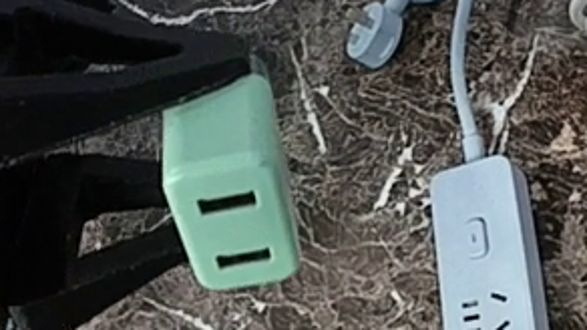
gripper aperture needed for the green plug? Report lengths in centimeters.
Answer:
3
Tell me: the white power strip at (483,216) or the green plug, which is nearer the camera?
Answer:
green plug
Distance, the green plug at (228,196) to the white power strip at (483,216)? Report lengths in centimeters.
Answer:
19
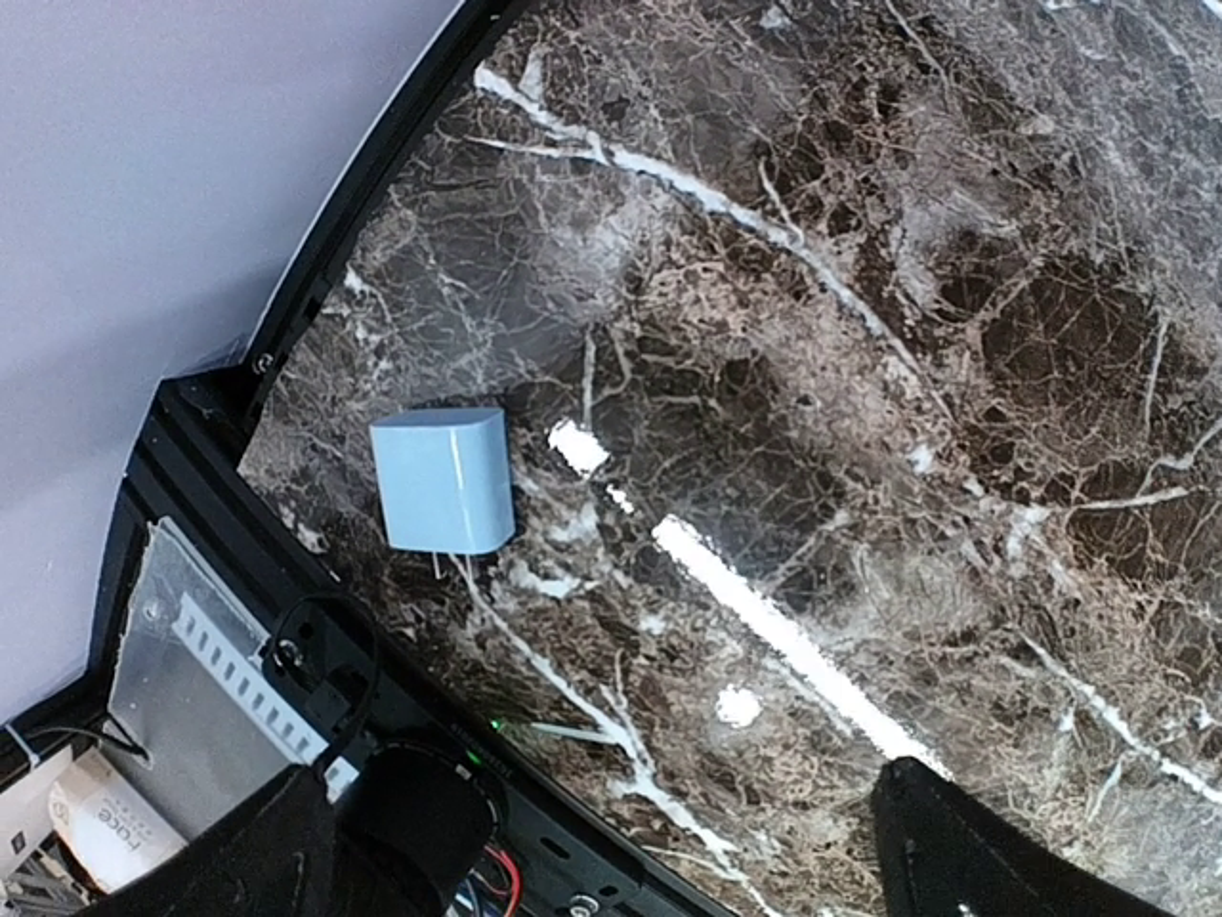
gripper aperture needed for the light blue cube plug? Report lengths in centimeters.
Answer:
4
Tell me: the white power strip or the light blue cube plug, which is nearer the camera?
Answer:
light blue cube plug
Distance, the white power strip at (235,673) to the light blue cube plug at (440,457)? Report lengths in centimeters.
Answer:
21
